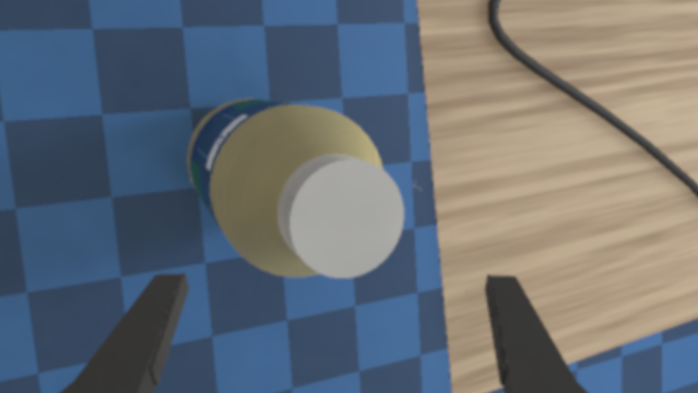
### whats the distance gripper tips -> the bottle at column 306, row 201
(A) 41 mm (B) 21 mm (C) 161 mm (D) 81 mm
B

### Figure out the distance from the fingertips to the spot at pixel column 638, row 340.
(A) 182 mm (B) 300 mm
B

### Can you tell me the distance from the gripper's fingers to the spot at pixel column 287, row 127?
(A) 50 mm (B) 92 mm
A

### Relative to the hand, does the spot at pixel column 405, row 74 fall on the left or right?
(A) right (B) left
A

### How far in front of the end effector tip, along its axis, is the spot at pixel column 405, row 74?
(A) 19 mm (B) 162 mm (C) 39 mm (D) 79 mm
B

